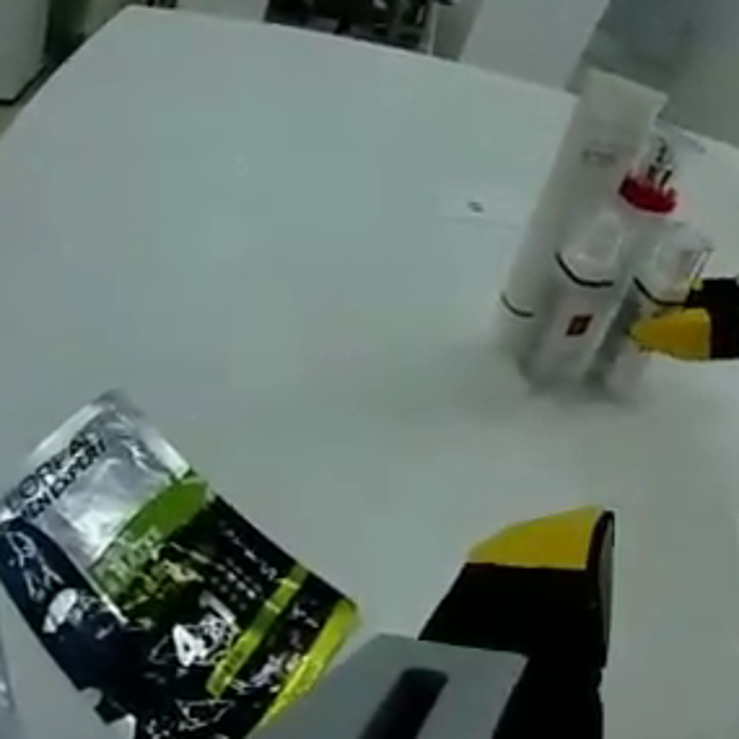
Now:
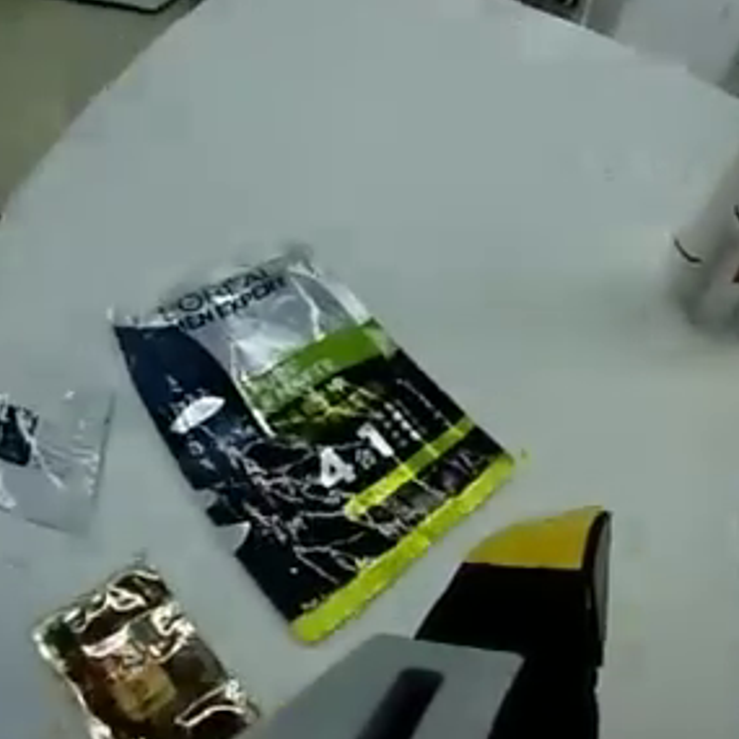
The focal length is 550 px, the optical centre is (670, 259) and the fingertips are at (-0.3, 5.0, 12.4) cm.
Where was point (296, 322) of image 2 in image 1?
[122, 488]
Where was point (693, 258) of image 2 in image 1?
[524, 312]
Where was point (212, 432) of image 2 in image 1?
[76, 627]
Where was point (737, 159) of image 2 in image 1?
[546, 200]
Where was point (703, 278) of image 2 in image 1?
[535, 335]
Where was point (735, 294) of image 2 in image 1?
[574, 346]
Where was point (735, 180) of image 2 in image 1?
[548, 222]
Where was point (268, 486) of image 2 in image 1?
[136, 674]
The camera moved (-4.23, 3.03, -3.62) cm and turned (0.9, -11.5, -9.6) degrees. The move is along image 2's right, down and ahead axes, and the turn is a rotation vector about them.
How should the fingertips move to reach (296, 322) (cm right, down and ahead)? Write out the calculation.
Same point in image 1: (122, 488)
Lens distortion: too large to triangulate
Estimated depth ≈ 19.1 cm
Right of the camera ≈ -15.7 cm
Down from the camera ≈ 2.6 cm
Offset = (right, down, depth) - fingertips = (-15.7, 2.6, 19.1) - (-0.3, 5.0, 12.4) = (-15.4, -2.4, 6.7) cm
Between the fingers? no
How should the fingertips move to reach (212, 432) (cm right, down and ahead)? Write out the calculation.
Same point in image 1: (76, 627)
Lens distortion: too large to triangulate
Estimated depth ≈ 13.5 cm
Right of the camera ≈ -16.1 cm
Down from the camera ≈ 6.1 cm
Offset = (right, down, depth) - fingertips = (-16.1, 6.1, 13.5) - (-0.3, 5.0, 12.4) = (-15.8, 1.1, 1.1) cm
Between the fingers? no
